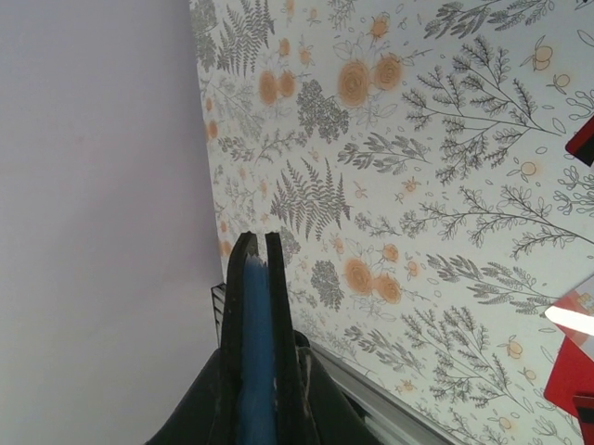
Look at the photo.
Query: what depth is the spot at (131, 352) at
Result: 70.2 centimeters or so.
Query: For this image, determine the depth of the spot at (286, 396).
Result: 7.2 centimeters from the camera.
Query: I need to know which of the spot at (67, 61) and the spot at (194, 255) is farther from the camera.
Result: It's the spot at (194, 255).
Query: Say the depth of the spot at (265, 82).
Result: 49.1 centimeters or so.
